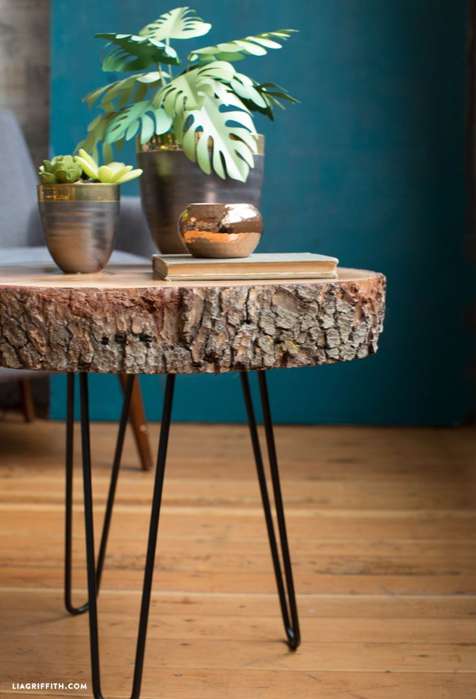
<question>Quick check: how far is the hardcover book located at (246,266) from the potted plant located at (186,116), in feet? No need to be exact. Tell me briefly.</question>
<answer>roughly 1 foot</answer>
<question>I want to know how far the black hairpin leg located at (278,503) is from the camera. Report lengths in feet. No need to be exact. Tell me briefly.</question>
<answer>About 6 feet.</answer>
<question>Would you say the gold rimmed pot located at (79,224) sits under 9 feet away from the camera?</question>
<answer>Yep</answer>
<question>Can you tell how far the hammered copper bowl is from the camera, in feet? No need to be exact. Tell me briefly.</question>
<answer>Roughly 5 feet.</answer>
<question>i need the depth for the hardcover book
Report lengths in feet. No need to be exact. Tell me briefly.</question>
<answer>5 feet.</answer>
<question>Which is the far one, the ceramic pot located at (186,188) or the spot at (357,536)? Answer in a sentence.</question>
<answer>The spot at (357,536) is deeper.</answer>
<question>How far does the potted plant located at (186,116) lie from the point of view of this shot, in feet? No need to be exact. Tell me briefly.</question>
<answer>5 feet from the camera.</answer>
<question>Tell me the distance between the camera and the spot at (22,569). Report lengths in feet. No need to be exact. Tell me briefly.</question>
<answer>7 feet from the camera.</answer>
